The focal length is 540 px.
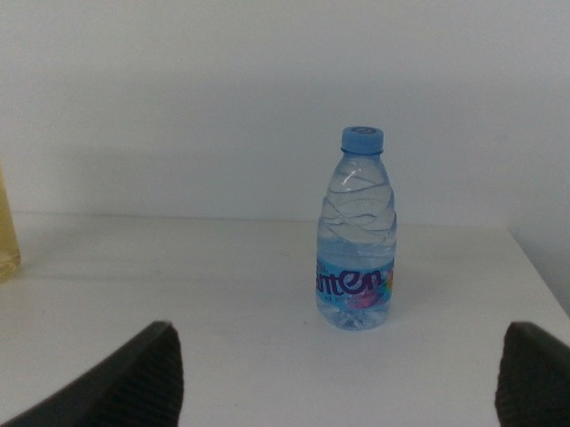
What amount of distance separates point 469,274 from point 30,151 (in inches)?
21.13

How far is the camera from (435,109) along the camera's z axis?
612 millimetres

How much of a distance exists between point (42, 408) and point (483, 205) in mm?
637

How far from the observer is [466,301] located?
1.641ft

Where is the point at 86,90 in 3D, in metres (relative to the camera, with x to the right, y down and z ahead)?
(-0.230, -0.143, 0.641)

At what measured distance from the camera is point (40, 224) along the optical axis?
2.192 ft

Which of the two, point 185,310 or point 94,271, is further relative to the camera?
point 94,271

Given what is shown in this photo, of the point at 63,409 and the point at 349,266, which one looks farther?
the point at 349,266

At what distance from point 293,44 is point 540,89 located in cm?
28.2

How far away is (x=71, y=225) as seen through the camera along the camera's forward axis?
668 millimetres

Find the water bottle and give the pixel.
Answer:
(359,231)

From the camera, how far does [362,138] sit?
0.410 metres

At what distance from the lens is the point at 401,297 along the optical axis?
509mm

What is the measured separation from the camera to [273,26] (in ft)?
1.939

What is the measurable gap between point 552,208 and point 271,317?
39.1 cm

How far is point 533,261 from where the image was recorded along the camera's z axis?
674 mm

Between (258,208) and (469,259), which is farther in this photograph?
(258,208)

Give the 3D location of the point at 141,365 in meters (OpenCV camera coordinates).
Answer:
(-0.025, 0.027, 0.096)
